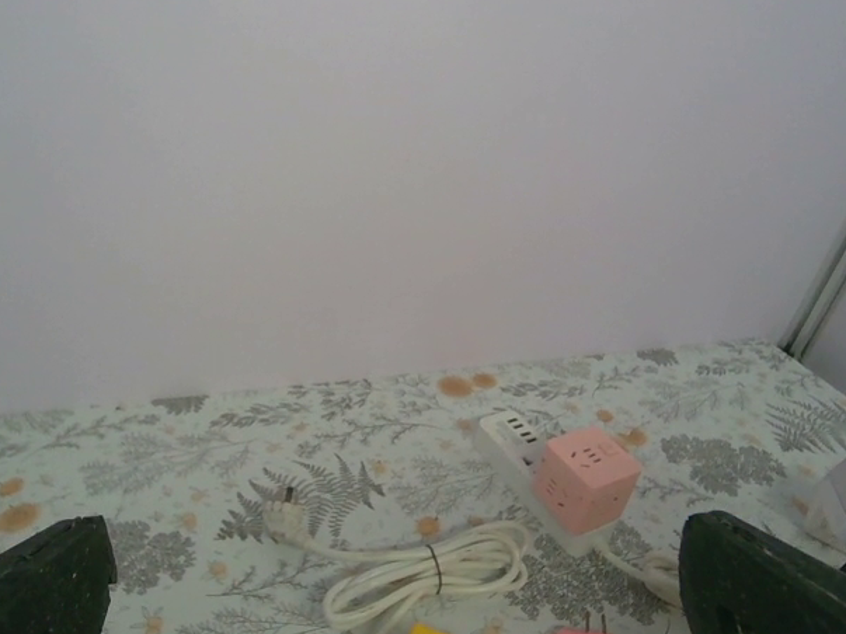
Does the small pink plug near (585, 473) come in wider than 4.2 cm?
Yes.
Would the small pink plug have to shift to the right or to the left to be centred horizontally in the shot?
Left.
